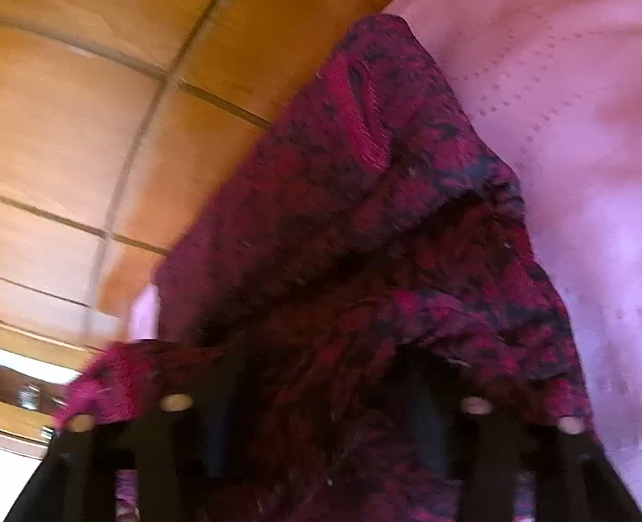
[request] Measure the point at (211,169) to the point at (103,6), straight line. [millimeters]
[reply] Roughly 349 mm.
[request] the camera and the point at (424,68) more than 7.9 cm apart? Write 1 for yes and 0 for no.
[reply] 1
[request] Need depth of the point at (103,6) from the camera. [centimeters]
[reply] Around 28.4 cm.
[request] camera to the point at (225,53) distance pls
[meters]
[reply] Looks like 0.398 m.
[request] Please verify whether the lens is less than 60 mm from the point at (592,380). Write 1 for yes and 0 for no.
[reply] 0
